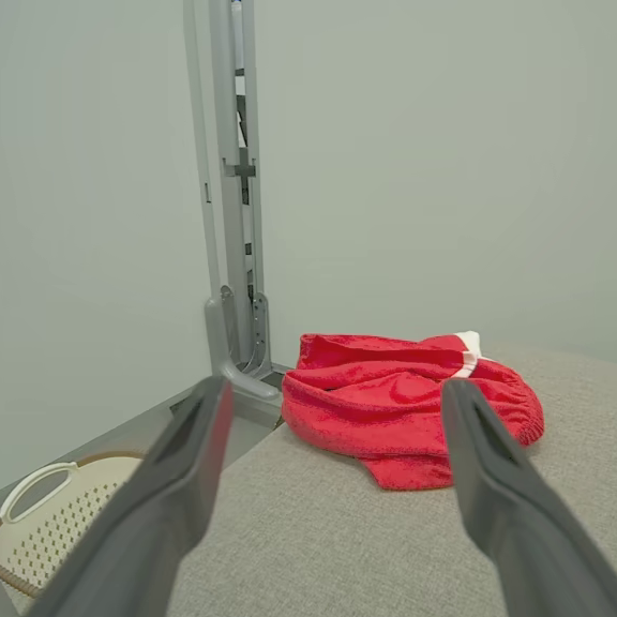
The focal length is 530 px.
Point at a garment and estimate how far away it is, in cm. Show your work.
Pixel: (401, 406)
Endpoints: (281, 414), (542, 409)
Apparent span = sqrt((542 - 281)^2 + (414 - 409)^2) = 261 px
Physical span ≈ 19.0 cm
Distance from the camera = focal length * physical span / apparent span = 530 * 19.0 / 261 = 38.6 cm
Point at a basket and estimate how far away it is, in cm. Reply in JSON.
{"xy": [48, 524], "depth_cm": 68.1}
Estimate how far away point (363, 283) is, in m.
0.986
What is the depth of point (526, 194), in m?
0.784
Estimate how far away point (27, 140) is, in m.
0.693
